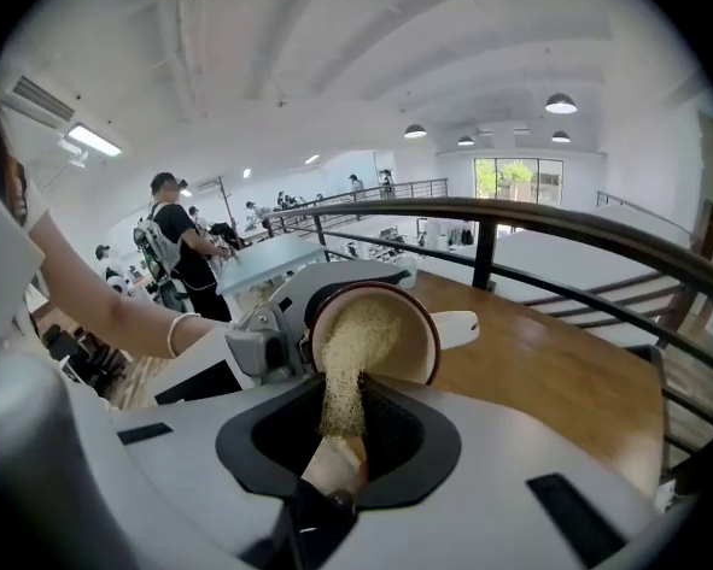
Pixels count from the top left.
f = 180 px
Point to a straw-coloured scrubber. x=346, y=371
